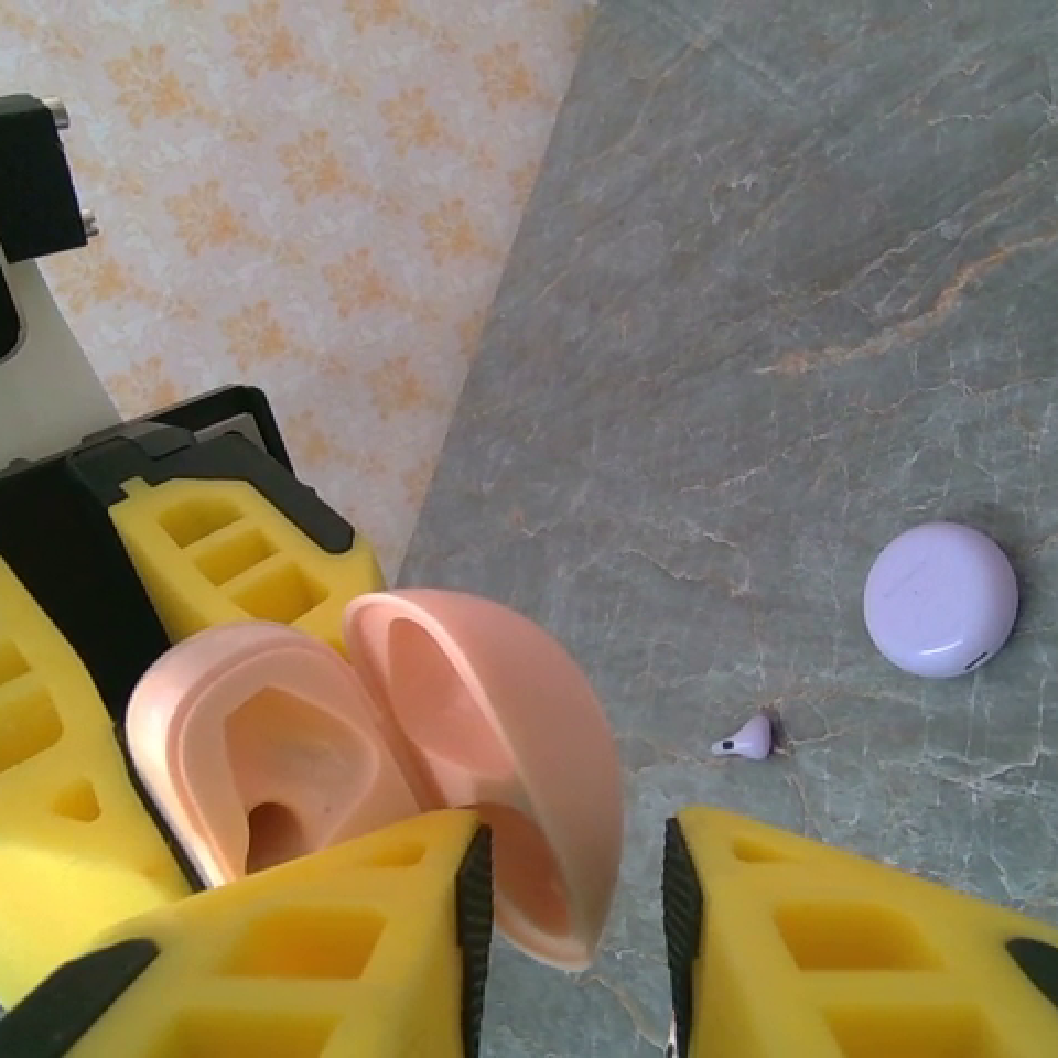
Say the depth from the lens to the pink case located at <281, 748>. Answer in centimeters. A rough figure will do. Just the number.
9
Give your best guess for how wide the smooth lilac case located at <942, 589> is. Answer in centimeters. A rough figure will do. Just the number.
5
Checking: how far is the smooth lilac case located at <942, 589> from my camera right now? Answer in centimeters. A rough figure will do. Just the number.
26
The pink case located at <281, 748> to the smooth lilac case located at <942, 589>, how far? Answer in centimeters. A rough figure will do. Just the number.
23
